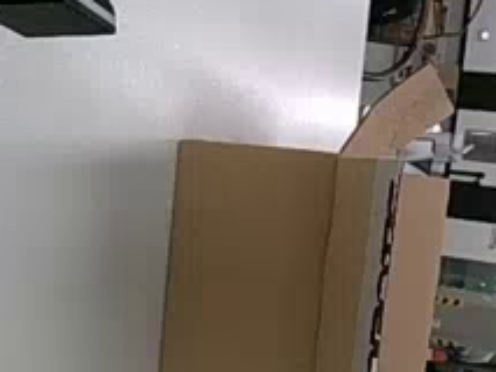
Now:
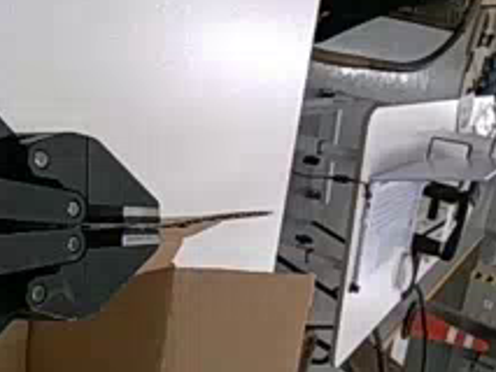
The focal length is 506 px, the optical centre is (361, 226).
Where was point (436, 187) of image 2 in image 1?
hidden
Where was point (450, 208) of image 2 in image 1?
hidden
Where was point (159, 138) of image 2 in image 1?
[309, 79]
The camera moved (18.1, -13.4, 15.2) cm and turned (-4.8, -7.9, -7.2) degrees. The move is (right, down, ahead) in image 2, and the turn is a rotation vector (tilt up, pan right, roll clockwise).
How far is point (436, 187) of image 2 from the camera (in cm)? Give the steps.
Same point in image 1: hidden, so can't triangulate
Depth by eye ≈ 135.9 cm
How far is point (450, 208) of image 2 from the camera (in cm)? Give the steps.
Same point in image 1: hidden, so can't triangulate
Depth by eye ≈ 134.6 cm
